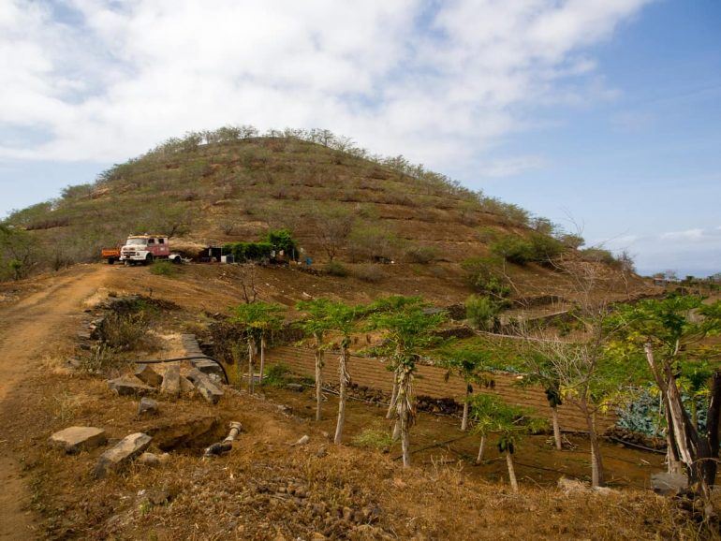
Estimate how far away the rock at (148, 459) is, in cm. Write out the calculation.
Endpoints: (137, 457), (160, 462)
Real size ≈ 27.5 cm
Size in the image = √((160 − 137)² + (462 − 457)²) = 24 px
Focal length ≈ 420 px
Depth = focal length × real size / size in the image = 420 × 27.5 / 24 = 481.2 cm
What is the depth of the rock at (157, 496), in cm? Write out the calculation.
Endpoints: (146, 497), (170, 497)
Real size ≈ 22.6 cm
Size in the image = 170 − 146 = 24 px
Depth = focal length × real size / size in the image = 420 × 22.6 / 24 = 395.5 cm
